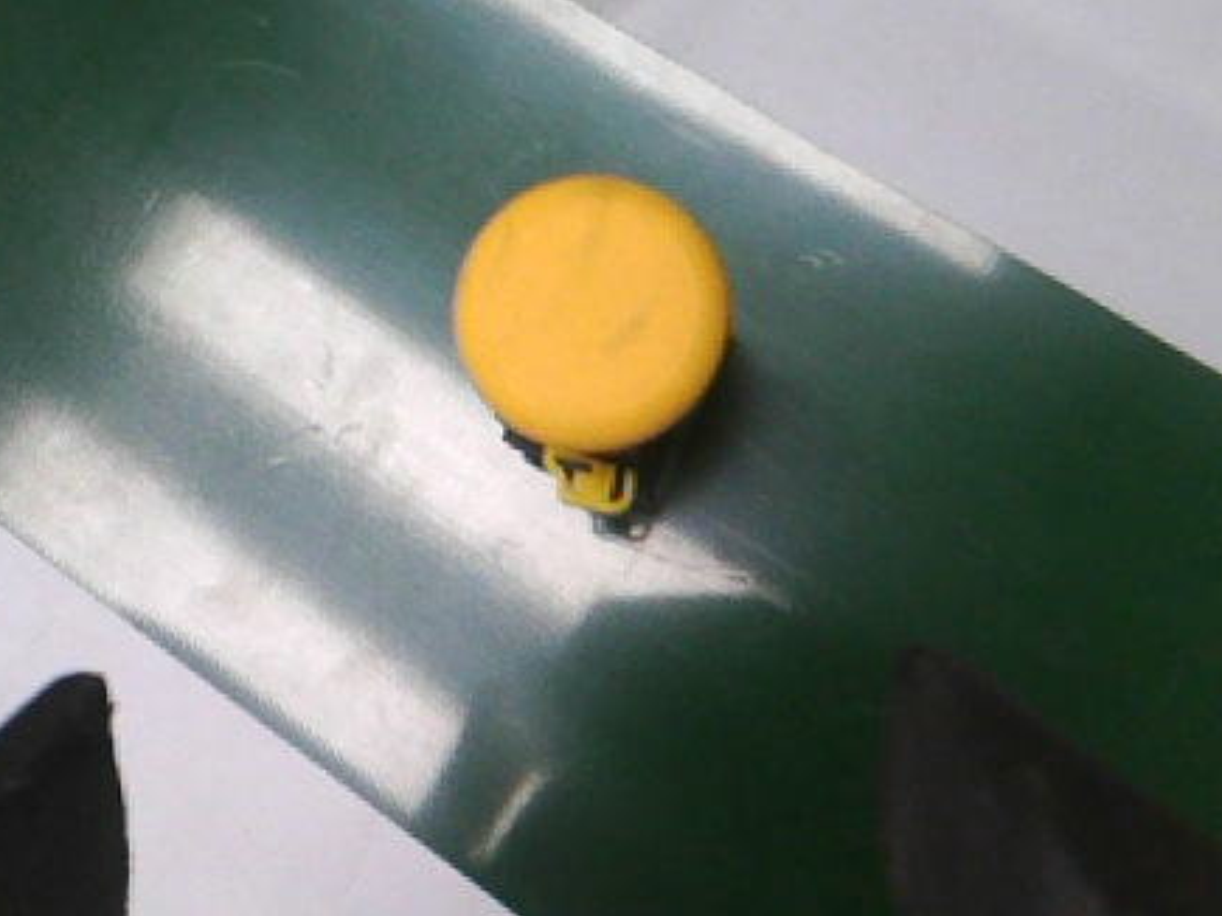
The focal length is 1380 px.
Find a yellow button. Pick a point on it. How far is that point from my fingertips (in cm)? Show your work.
Where the fingertips would meet: pixel (530, 771), depth ≈ 11.7 cm
Yellow button: pixel (594, 304), depth ≈ 19.4 cm
Ahead = object depth - fingertip depth = 19.4 - 11.7 = 7.7 cm
Right of the fingertips ≈ 1.1 cm
Down from the fingertips ≈ -4.4 cm
Straight-line distance = √(ahead² + right² + down²) = √(7.7² + 1.1² + (-4.4)²) = 8.9 cm
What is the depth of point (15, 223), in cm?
28.3
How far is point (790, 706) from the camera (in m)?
0.243
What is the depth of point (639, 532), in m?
0.253
